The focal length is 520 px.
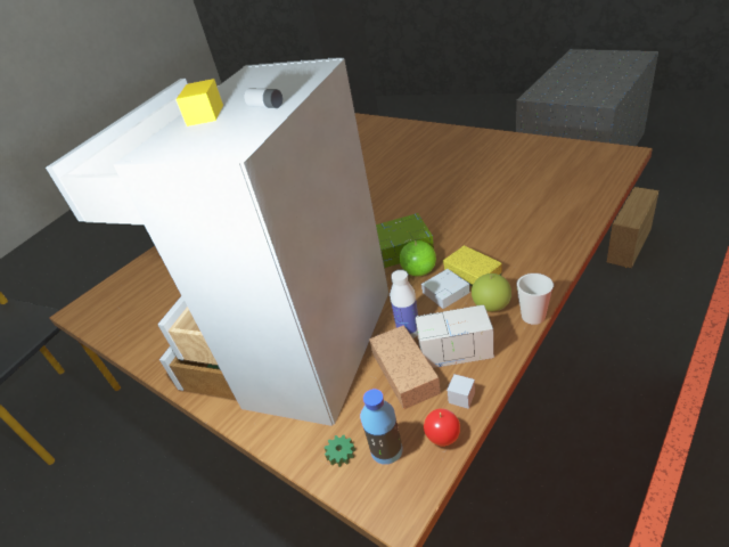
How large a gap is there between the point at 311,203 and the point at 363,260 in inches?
10.13

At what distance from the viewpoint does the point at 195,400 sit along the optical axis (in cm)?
103.0

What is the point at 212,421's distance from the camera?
982mm

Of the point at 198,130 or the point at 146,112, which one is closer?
the point at 198,130

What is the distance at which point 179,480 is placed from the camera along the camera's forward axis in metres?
1.920

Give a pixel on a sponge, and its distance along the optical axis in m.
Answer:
(471,264), 1.152 m

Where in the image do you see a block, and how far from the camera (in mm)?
[199,103], 714 mm

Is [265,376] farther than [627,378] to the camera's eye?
No

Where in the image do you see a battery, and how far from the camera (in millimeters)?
[263, 97], 715 millimeters

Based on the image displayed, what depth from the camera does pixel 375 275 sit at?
42.62 inches

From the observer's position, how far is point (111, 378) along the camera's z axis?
7.514 feet

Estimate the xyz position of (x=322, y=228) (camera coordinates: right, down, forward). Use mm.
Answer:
(-66, -72, 825)

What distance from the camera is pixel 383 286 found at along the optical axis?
44.83 inches

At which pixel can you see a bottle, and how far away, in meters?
[381,427], 0.788 meters

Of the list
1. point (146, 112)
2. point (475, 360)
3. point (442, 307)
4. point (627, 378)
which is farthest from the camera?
point (627, 378)

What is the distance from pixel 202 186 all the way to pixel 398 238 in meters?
0.662

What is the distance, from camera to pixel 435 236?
1319 millimetres

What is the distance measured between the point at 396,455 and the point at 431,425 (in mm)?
76

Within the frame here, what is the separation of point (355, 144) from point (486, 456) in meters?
1.292

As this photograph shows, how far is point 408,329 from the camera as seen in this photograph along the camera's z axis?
3.418 feet

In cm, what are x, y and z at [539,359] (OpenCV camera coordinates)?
(70.0, 34.4, 206.5)
